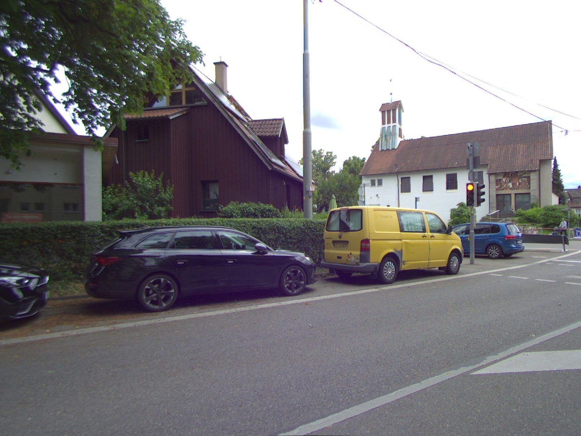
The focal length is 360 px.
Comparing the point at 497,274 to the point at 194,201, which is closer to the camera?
the point at 497,274

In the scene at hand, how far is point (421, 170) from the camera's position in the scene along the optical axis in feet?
166

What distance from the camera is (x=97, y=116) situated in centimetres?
871

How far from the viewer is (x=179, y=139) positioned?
653 inches

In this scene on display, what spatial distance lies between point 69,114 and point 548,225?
34.5 m

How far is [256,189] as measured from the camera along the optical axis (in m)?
16.2

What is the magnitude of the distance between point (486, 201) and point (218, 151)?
41036 millimetres

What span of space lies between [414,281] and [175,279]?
18.7 feet

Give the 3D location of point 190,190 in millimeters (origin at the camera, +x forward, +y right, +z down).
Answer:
(17029, -4616, -1231)

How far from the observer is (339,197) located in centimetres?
2062

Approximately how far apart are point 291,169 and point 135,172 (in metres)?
8.10

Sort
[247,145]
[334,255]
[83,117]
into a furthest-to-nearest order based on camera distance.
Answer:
[247,145]
[334,255]
[83,117]

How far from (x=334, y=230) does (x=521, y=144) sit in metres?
46.2

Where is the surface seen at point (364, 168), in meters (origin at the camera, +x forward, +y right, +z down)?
(55.49, 11.70, -7.47)

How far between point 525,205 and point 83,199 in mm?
46075

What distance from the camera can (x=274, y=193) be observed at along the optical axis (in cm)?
1697

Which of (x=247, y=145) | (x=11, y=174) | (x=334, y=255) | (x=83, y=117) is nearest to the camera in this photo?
(x=83, y=117)

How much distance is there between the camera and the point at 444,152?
50031 mm

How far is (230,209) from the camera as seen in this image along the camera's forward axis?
48.5 ft

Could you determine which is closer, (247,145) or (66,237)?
(66,237)

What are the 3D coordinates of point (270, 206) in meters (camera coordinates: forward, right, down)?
(15.69, -0.85, -0.48)

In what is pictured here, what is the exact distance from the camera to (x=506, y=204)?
141ft

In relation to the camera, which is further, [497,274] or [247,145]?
[247,145]
